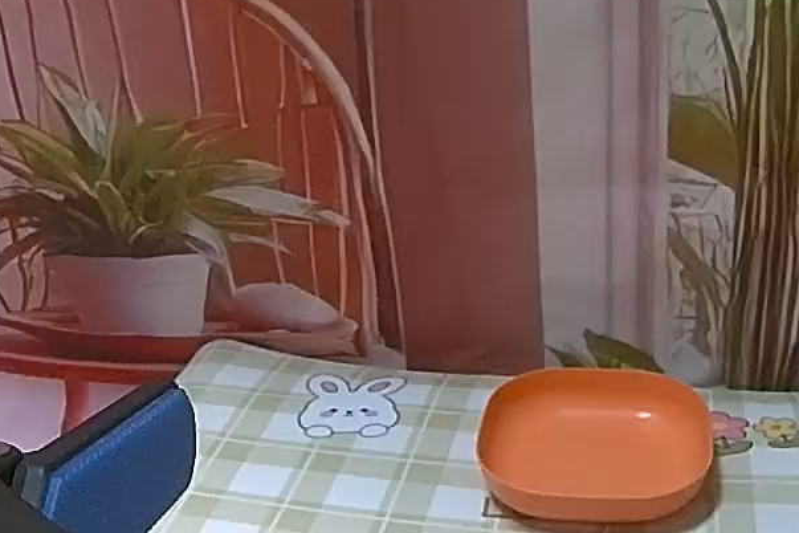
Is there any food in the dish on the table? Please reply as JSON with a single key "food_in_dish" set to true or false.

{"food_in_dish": false}

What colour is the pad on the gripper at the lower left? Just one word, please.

Blue

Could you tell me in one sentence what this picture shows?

An empty, rounded dish sits on a checked cloth with cartoon prints, in front of a backdrop showing a potted plant and curtains, with part of a gripper at the lower left.

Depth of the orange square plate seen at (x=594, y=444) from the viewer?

About 64.6 cm.

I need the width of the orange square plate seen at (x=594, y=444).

About 15.4 cm.

